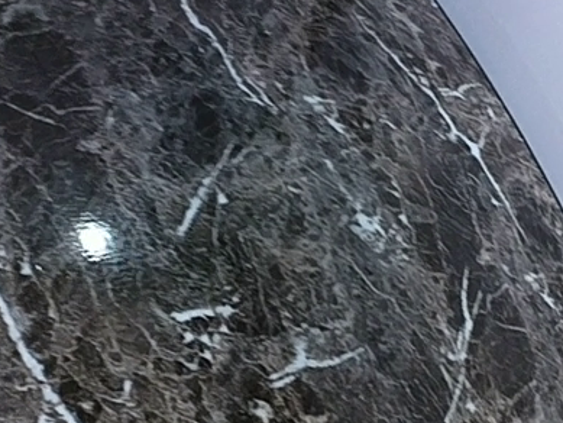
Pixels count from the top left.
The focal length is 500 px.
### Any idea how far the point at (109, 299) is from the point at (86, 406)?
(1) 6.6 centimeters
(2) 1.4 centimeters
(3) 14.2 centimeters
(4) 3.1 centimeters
(1)

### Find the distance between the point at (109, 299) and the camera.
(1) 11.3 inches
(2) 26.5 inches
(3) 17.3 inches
(1)

